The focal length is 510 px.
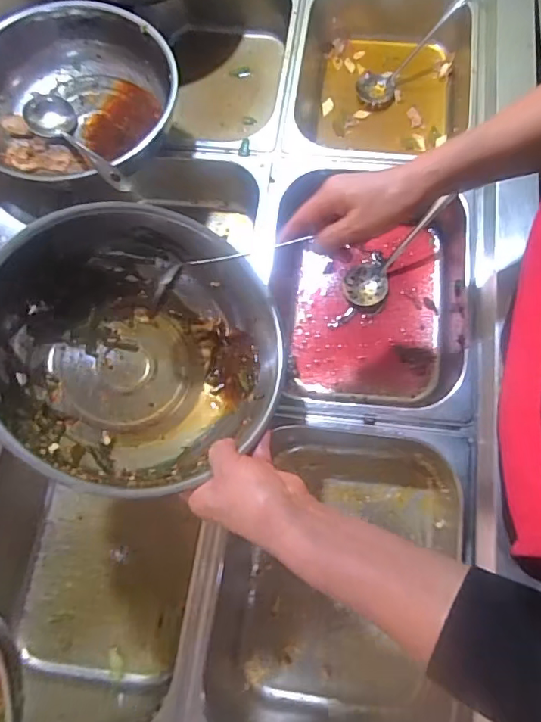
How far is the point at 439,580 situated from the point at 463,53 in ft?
2.438

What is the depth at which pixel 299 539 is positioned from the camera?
1.286 ft

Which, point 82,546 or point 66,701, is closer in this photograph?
point 66,701

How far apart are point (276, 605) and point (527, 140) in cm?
57.3

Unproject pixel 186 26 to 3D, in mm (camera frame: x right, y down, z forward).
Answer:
(-127, -562, 803)

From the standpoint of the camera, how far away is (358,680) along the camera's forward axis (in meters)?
0.627

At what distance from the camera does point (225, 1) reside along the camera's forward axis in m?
0.764

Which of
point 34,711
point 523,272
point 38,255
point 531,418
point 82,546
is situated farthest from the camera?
point 82,546

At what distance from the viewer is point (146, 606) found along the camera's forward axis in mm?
703

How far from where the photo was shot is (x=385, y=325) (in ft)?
2.256

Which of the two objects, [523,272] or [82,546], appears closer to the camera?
[523,272]

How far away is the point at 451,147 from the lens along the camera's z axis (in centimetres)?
39.7

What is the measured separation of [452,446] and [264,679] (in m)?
0.335

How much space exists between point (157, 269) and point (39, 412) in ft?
0.578

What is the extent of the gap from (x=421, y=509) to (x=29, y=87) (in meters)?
0.757

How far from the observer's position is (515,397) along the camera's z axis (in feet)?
0.969

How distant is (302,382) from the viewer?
2.266 feet

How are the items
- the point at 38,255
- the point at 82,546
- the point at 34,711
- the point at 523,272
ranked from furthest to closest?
the point at 82,546 > the point at 34,711 > the point at 38,255 > the point at 523,272

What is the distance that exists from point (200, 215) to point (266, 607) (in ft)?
1.712

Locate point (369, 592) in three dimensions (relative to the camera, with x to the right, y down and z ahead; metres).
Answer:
(0.079, 0.156, 0.385)

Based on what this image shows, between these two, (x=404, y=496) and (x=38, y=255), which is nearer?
(x=38, y=255)

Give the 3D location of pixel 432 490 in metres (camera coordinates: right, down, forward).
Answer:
(0.213, 0.151, 0.643)

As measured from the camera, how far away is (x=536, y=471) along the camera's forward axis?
10.45 inches
